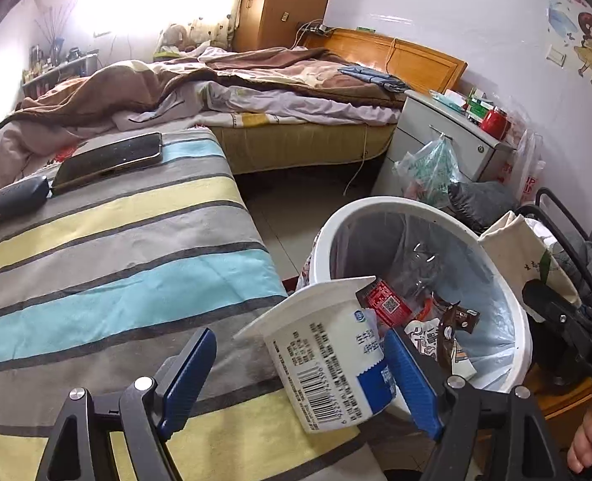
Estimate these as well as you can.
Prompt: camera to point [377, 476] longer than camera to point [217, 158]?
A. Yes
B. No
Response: B

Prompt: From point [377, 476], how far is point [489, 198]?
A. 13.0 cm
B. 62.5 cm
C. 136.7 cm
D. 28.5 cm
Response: B

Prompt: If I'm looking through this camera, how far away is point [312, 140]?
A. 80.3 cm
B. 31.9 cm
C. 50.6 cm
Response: A

